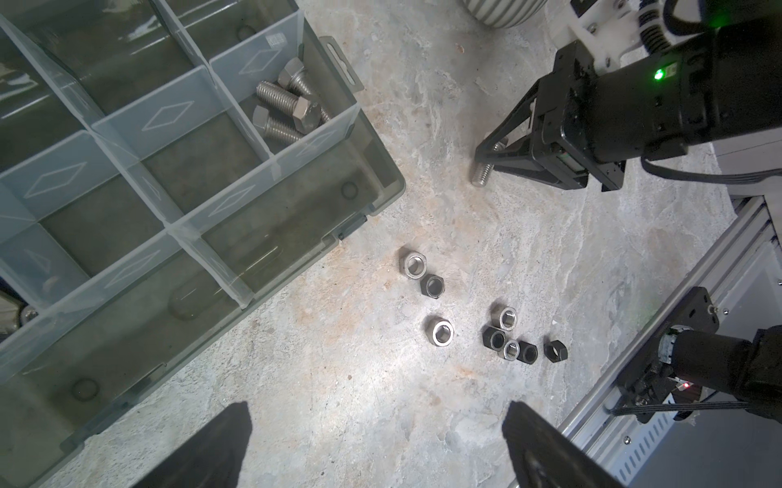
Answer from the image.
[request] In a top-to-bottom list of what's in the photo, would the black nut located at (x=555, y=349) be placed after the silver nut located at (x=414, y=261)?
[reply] yes
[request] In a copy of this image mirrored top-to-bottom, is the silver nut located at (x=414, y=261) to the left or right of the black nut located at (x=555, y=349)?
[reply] left
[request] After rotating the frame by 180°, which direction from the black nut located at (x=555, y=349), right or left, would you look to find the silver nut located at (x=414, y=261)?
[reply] right
